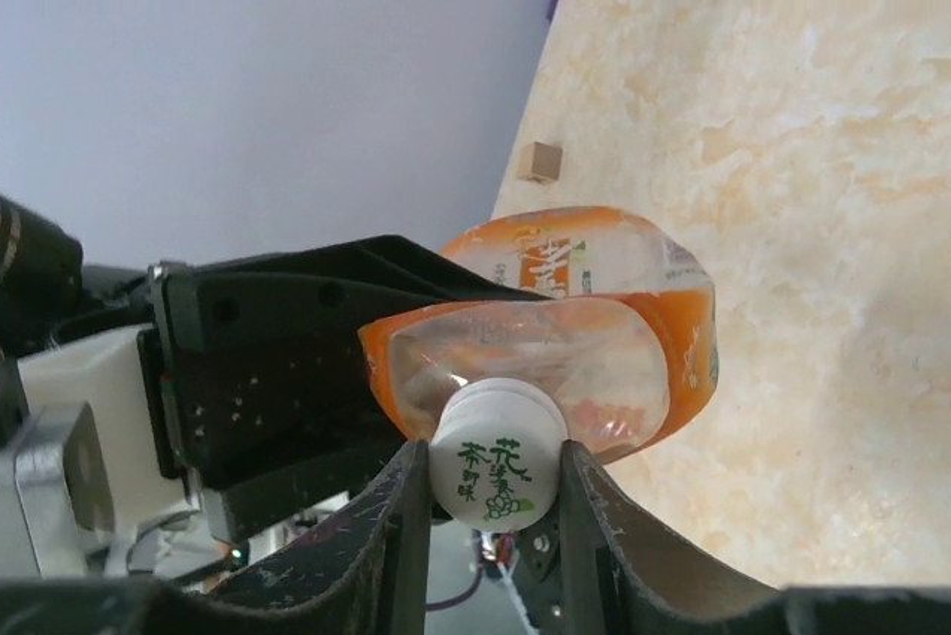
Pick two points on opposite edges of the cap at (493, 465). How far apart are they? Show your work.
True span ≈ 3.4 cm
Opposite edges: (480, 529), (511, 380)
Apparent span = √((511 − 480)² + (529 − 380)²) = 152 px
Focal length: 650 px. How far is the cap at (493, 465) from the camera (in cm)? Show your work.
Depth = focal length × true span / apparent span = 650 × 3.4 / 152 = 14.5 cm
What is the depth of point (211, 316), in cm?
17.9
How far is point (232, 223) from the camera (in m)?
0.698
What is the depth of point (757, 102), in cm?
40.0
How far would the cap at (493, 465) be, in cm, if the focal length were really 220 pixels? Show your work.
Depth = focal length × true span / apparent span = 220 × 3.4 / 152 = 4.9 cm
